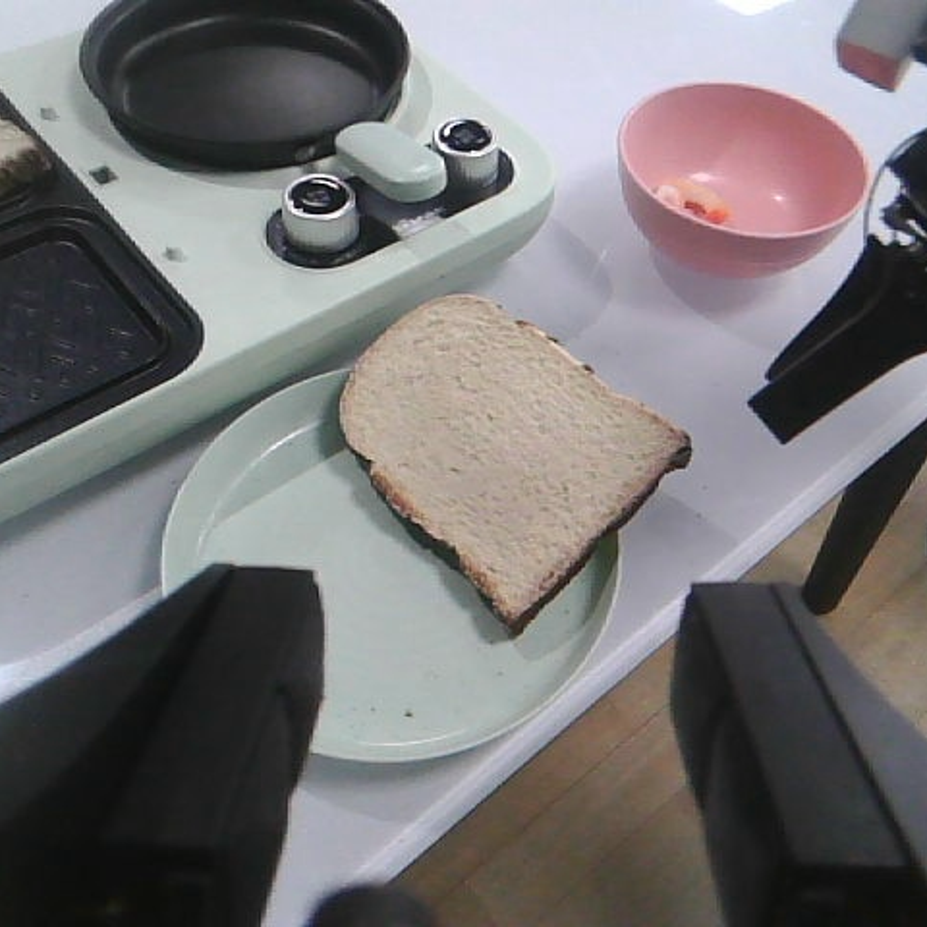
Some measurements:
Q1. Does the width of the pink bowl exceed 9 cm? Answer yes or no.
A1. yes

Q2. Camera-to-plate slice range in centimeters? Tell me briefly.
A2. Approximately 37.2 cm.

